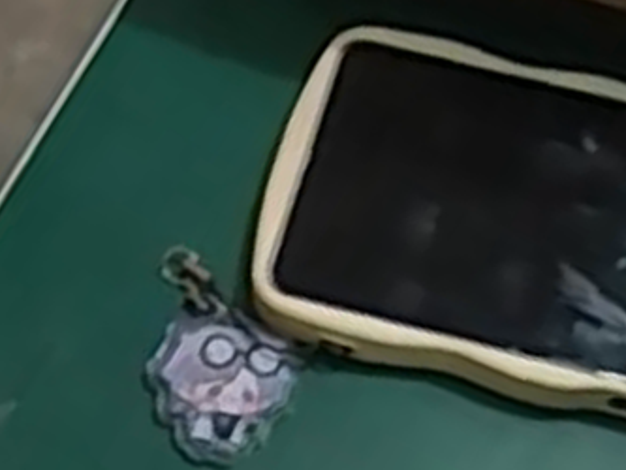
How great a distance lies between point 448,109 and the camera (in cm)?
35.6

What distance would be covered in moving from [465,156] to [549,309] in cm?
4.3

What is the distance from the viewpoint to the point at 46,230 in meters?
0.34

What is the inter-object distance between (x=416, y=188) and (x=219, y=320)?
0.05m

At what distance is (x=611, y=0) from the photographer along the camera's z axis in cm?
35.0

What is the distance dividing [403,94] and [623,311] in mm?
74

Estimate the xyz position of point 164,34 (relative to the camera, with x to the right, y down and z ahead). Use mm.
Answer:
(-36, -49, 376)

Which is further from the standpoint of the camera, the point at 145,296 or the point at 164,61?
the point at 164,61

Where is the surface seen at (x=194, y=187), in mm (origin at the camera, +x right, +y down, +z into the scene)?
(-27, -11, 347)

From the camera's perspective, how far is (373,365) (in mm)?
327

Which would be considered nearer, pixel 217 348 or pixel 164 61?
pixel 217 348

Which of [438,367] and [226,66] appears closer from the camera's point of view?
[438,367]

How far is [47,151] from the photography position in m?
0.35

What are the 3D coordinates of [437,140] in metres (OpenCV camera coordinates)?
(0.029, -0.022, 0.351)

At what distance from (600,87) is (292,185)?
7.6 cm

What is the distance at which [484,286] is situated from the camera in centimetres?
33.0

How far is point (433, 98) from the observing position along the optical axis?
0.36m

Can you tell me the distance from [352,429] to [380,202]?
5.3 centimetres

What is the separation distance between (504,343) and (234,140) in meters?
0.08

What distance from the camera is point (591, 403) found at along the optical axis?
1.050 feet

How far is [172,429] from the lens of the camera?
0.32 meters
